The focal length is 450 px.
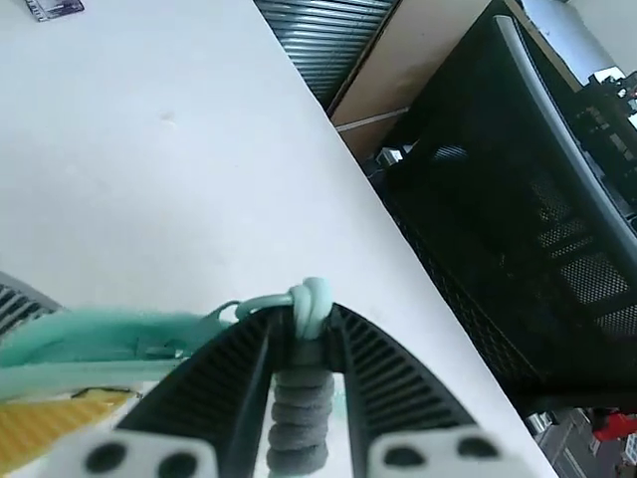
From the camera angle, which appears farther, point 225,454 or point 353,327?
point 353,327

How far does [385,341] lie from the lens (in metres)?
0.12

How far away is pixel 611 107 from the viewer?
0.94m

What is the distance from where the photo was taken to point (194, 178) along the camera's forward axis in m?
0.41

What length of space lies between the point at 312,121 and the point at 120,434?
0.48 meters

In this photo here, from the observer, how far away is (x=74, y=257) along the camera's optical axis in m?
0.32

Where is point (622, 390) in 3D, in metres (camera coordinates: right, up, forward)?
(0.331, -0.171, 0.507)

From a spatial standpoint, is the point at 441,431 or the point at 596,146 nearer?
the point at 441,431

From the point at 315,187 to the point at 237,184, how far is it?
8.9 cm

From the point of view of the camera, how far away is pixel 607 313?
1.554ft

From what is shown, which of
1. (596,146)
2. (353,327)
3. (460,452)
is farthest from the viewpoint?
(596,146)

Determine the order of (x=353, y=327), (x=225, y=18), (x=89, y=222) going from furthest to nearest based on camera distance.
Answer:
(x=225, y=18), (x=89, y=222), (x=353, y=327)

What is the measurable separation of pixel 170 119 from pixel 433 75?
107.2 cm

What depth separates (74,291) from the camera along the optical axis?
12.17 inches

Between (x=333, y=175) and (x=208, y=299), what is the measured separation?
216mm

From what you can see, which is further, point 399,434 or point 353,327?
point 353,327

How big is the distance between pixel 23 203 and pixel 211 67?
249 mm

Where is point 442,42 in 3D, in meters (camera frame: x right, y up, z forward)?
(0.299, 0.521, 1.192)

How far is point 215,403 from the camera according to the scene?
0.292 ft

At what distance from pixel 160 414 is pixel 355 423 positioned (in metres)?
0.04

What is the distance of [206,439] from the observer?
0.261 feet

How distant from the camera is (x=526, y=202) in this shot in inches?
19.80

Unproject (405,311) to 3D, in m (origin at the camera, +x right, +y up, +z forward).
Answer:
(0.079, -0.074, 0.463)
